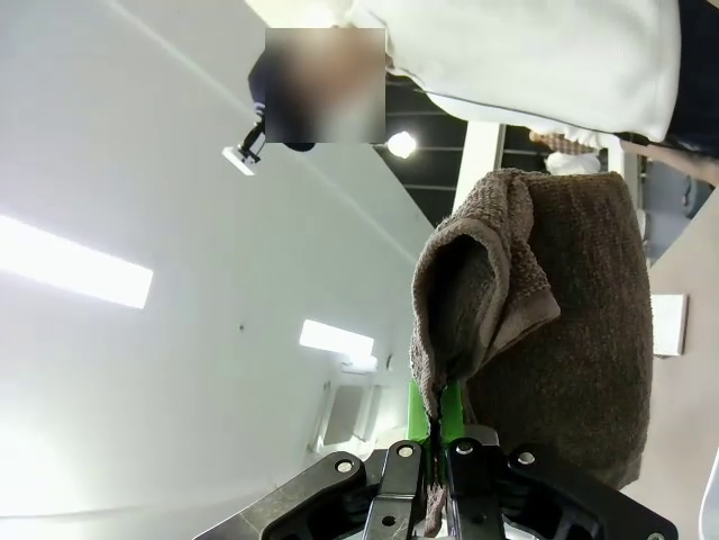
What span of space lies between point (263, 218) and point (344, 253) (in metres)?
0.869

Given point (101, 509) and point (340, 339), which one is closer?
point (101, 509)

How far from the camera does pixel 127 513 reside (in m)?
1.500

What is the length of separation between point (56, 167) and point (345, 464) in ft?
5.243

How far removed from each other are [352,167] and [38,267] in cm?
221.6

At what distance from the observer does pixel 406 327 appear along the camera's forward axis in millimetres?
4082

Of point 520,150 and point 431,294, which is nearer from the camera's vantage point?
point 431,294

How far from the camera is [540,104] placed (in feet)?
1.740

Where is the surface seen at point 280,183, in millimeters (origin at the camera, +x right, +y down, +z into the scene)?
(-417, -562, 2267)

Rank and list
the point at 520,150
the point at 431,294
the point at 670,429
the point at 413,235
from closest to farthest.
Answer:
the point at 431,294 → the point at 670,429 → the point at 413,235 → the point at 520,150

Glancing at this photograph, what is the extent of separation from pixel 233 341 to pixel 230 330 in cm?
6.5

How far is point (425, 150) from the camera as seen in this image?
5.904 meters

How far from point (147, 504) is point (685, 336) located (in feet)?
7.027

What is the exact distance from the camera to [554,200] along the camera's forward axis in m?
0.135

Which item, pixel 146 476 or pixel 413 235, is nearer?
pixel 146 476

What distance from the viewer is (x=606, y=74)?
41.9 cm

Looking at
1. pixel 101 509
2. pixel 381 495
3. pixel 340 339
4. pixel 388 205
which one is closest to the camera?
pixel 381 495

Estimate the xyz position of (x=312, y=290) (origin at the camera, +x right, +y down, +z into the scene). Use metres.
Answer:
(-0.265, 0.054, 2.659)

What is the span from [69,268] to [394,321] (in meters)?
2.950

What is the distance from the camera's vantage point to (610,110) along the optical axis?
0.465 meters

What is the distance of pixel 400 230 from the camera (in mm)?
3735

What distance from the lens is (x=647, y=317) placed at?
0.133m

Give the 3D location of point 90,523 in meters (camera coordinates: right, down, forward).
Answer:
(-1.166, 1.068, 1.318)
